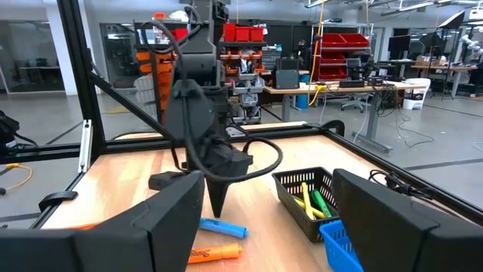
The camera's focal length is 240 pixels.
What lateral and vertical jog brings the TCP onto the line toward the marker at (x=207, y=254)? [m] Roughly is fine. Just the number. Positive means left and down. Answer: [0.06, 0.22]
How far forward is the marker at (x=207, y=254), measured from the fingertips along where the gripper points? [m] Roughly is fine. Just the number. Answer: 0.17
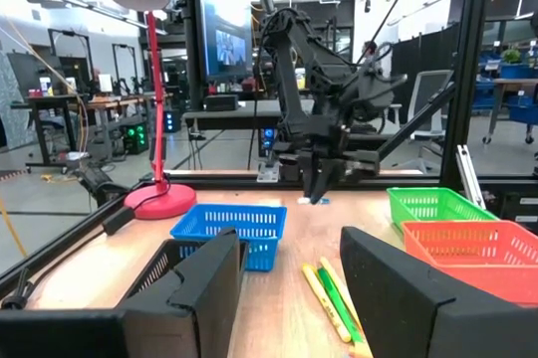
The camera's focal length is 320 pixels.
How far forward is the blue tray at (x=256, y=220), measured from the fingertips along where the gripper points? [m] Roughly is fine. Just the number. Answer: 0.38
